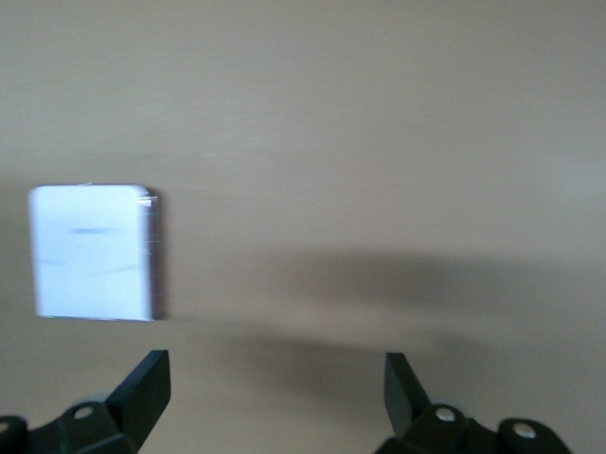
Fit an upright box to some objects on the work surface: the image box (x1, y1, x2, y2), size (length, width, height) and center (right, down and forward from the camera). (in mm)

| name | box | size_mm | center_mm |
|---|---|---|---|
| white square box | [29, 184, 159, 321] | [83, 77, 17] | [-132, 15, 236] |

